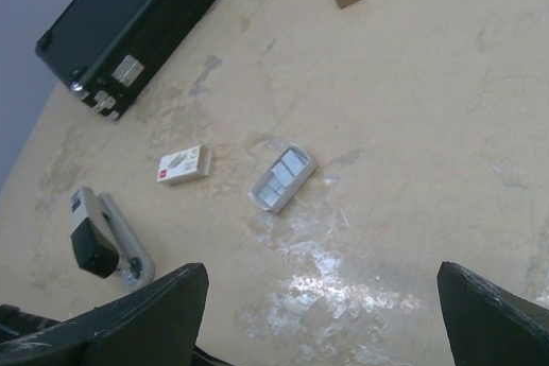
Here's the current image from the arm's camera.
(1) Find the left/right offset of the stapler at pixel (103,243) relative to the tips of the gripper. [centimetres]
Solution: Left by 19.3 centimetres.
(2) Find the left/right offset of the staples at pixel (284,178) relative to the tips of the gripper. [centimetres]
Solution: Left by 3.2 centimetres.
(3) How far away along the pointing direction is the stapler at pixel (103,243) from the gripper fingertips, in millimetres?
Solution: 138 millimetres.
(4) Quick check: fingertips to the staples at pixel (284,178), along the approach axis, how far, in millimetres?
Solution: 171 millimetres.
